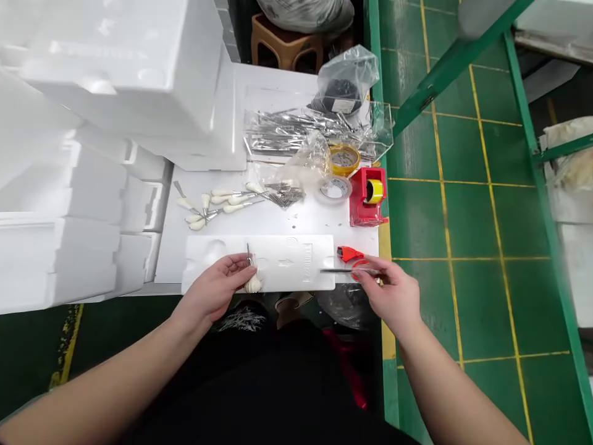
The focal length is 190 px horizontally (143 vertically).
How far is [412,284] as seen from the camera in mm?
266

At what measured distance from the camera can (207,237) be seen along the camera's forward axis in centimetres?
45.4

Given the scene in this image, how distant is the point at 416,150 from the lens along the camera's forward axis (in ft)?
2.131

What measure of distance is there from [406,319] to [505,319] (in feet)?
2.288

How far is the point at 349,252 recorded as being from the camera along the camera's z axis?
1.609 ft

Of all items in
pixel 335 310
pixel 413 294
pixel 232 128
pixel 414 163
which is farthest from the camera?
pixel 335 310

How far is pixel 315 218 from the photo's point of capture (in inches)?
22.43

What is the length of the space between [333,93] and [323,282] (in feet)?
2.101

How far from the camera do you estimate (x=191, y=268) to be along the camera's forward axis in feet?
1.482

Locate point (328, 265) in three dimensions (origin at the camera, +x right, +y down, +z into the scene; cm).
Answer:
(7.6, 13.3, 44.3)

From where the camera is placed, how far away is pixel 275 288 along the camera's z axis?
43.5 cm

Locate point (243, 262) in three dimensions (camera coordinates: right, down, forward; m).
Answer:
(-0.098, 0.100, 0.374)

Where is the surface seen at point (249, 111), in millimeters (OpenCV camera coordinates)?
(-136, -433, 581)

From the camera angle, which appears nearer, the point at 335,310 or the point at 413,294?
the point at 413,294

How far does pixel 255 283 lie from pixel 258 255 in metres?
0.103

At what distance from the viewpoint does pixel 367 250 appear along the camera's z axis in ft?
1.807

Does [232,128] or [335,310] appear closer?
[232,128]

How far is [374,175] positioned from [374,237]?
9.55 inches

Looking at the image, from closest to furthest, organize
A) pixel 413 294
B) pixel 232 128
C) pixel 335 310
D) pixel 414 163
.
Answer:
1. pixel 413 294
2. pixel 232 128
3. pixel 414 163
4. pixel 335 310

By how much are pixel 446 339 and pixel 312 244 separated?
23.53 inches

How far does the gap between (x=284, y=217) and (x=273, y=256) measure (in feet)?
0.580

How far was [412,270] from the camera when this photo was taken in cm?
57.5
